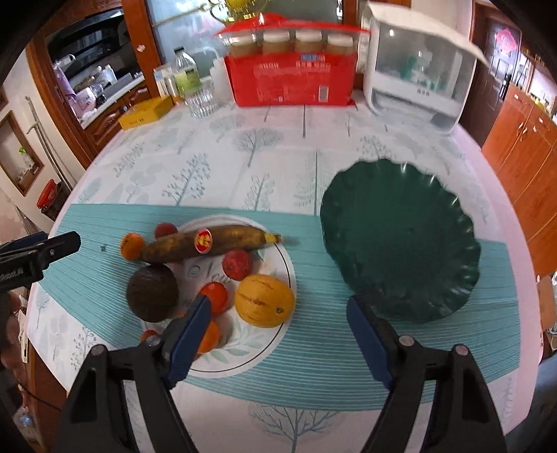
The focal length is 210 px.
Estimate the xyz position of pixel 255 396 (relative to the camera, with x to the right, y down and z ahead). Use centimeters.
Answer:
(-2.4, 15.7, 17.1)

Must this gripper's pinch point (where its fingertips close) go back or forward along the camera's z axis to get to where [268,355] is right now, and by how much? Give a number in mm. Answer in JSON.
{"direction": "forward", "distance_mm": 64}

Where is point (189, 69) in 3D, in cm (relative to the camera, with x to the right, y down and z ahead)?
(-25.9, -49.1, 42.8)

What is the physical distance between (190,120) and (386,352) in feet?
1.92

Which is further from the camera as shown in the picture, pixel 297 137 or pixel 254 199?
pixel 297 137

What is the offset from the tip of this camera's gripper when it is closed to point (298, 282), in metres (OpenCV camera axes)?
(0.020, 0.011, 0.101)

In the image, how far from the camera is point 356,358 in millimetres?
183

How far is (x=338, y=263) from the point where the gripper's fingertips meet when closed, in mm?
101

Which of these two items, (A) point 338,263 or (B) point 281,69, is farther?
(B) point 281,69

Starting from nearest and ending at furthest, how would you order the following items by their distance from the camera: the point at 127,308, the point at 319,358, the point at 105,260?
the point at 319,358 < the point at 127,308 < the point at 105,260

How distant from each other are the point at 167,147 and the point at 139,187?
12.1cm

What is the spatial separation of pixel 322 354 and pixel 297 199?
199 mm

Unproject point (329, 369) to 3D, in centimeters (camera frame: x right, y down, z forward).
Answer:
(5.1, 13.0, 18.1)

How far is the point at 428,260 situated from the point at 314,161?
22.8cm

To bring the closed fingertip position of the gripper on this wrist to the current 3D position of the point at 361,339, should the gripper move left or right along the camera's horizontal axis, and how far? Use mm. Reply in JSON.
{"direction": "right", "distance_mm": 38}

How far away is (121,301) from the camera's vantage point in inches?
8.88

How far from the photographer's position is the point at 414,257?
0.735 ft

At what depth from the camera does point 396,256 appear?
0.23 metres

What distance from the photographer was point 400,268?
0.722ft

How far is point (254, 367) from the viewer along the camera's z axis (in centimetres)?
18.7

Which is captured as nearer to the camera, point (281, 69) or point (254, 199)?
point (254, 199)

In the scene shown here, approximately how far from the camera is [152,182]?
0.34 metres

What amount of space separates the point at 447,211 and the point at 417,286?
14.2 centimetres

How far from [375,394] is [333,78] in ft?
1.80

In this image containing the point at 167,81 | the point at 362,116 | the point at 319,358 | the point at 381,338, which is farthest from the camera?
the point at 167,81

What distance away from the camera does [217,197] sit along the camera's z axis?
30.1cm

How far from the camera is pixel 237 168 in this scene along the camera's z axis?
13.00 inches
